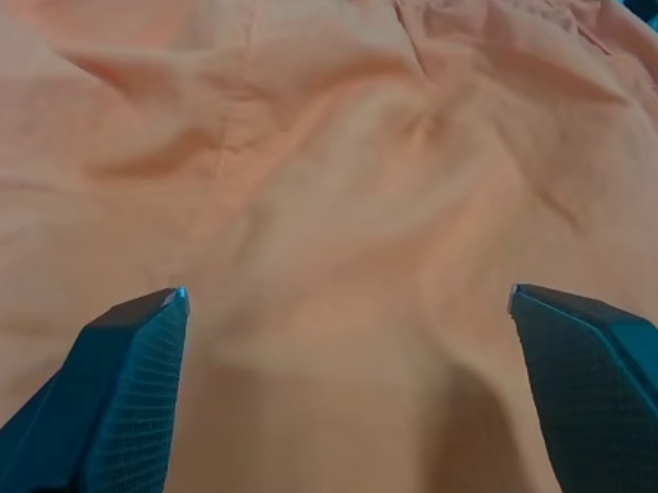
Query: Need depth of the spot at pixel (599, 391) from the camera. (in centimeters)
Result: The depth is 7.6cm.
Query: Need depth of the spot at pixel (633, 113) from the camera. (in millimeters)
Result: The camera is 160mm from the spot at pixel (633, 113).
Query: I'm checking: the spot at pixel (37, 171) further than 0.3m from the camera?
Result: No
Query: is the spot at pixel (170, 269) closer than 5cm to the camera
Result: No
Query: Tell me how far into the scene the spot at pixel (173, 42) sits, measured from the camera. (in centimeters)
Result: The camera is 15.6cm from the spot at pixel (173, 42).
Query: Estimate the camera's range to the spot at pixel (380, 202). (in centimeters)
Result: Close to 13.6cm.
